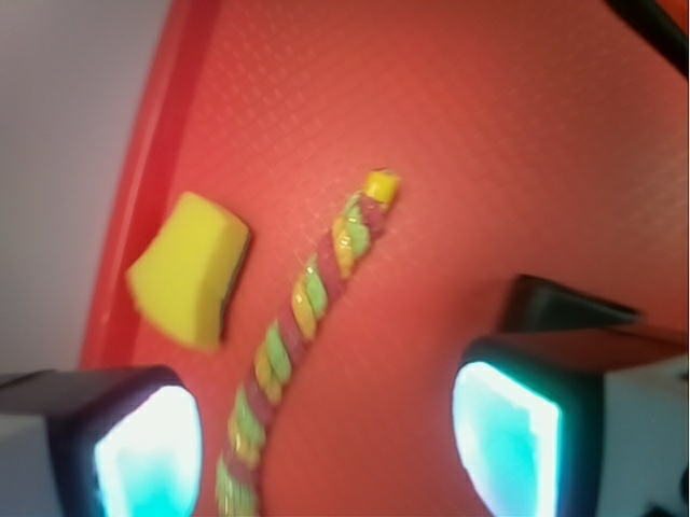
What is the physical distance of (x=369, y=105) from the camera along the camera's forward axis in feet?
0.517

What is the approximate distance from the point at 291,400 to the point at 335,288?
0.177 ft

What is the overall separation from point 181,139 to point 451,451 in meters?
0.187

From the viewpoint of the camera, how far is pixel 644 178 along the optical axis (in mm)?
139

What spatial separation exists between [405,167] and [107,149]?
0.477 ft

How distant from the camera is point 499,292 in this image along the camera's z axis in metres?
0.146

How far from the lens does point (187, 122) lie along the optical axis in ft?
0.553

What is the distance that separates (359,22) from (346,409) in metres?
0.176

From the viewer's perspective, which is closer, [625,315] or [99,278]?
[625,315]

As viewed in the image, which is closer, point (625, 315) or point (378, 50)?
point (625, 315)

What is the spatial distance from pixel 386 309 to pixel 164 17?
0.180m

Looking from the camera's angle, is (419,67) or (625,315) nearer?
(625,315)

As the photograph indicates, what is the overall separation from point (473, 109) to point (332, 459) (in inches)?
6.47

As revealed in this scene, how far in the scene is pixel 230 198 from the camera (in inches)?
6.45

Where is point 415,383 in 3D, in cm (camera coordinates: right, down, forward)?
(3.7, 5.1, 14.9)

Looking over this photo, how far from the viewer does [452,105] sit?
152 millimetres

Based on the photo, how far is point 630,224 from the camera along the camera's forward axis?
14.0cm

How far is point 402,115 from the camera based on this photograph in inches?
6.11

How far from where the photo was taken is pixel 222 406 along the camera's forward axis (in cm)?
16.0

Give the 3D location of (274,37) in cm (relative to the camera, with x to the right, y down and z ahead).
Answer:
(-2.6, -10.9, 16.5)

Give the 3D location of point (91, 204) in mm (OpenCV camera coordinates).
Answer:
(-118, -30, 171)
